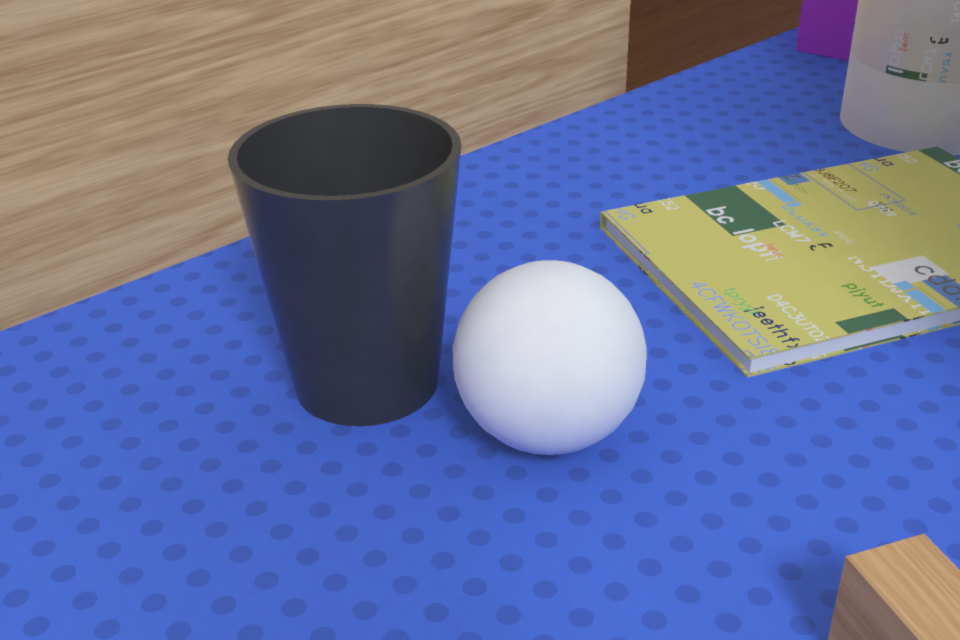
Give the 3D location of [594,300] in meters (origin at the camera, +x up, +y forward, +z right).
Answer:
(0.006, 0.365, 0.037)

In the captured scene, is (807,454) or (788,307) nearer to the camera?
(807,454)

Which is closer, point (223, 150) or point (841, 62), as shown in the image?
point (841, 62)

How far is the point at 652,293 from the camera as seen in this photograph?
487mm

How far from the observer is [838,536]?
36.0 centimetres

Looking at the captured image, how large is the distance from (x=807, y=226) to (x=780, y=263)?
0.127ft

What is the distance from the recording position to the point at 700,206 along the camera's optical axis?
534mm

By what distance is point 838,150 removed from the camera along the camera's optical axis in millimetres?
607

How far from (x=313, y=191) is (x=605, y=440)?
0.142 m

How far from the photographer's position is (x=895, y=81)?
58.9 cm

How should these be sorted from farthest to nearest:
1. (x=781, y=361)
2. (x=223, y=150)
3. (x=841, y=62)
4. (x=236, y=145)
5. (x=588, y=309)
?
(x=223, y=150) → (x=841, y=62) → (x=781, y=361) → (x=236, y=145) → (x=588, y=309)

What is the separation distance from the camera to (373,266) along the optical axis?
36.8cm

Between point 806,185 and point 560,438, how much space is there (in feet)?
0.819

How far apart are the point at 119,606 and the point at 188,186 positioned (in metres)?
0.522

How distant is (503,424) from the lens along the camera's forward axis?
0.369 metres

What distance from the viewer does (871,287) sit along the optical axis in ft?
1.540

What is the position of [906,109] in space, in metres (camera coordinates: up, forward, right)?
(0.111, 0.592, 0.224)
